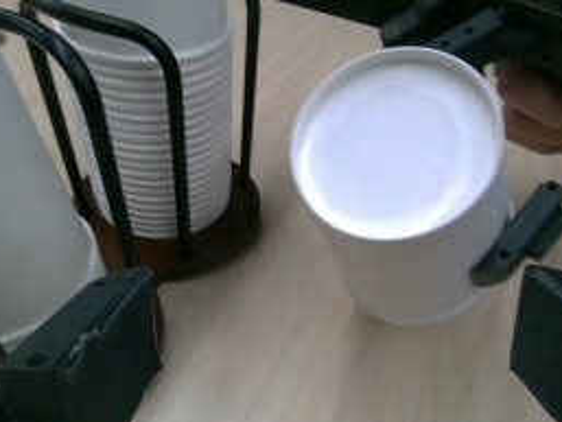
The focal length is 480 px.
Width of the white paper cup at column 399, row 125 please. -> Around 5.0 centimetres, I'd say.
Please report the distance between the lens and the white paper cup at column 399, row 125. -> About 12.5 centimetres from the camera.
